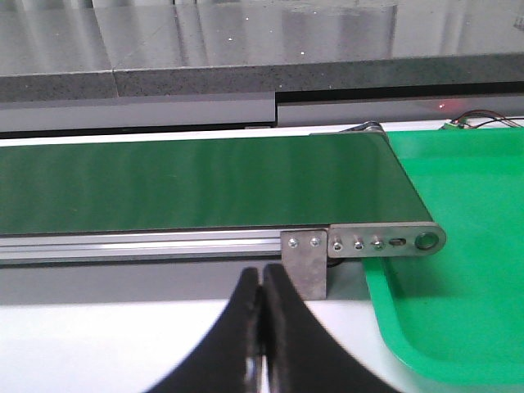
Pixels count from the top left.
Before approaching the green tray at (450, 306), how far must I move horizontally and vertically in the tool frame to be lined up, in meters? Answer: Move 0.138 meters right and 0.119 meters down.
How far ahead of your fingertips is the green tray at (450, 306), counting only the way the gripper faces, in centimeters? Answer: 15.6 centimeters in the pointing direction.
